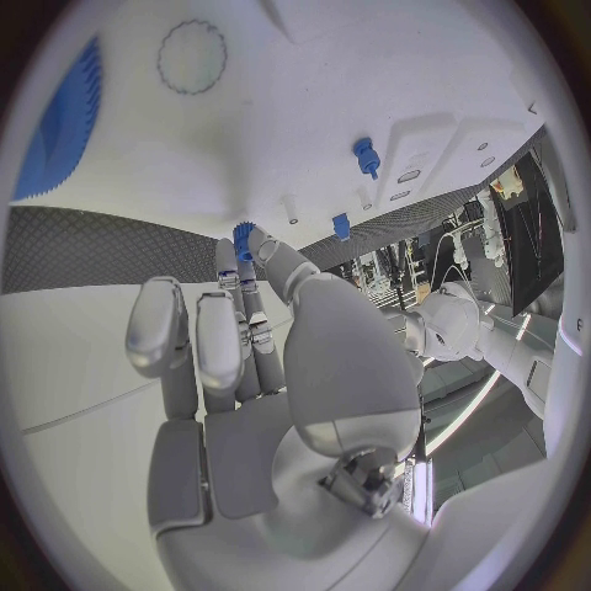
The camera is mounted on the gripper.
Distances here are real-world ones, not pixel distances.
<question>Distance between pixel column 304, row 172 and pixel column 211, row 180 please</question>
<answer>~6.4 centimetres.</answer>
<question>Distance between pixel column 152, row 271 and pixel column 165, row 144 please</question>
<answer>~16.3 centimetres.</answer>
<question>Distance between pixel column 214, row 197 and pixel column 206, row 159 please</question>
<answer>~3.2 centimetres.</answer>
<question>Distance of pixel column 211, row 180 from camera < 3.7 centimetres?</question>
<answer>No.</answer>
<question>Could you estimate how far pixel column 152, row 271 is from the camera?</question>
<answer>~16.3 centimetres.</answer>
